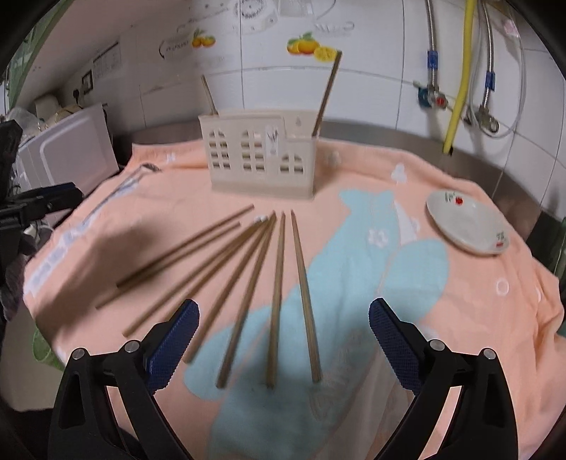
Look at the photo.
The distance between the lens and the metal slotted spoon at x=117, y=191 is 15.7 inches.
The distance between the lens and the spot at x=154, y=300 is 8.4 inches.
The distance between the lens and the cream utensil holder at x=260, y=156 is 12.6 inches.
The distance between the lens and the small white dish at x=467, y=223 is 11.8 inches.
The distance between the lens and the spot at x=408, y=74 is 10.9 inches.
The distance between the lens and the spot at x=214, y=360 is 6.7 inches.
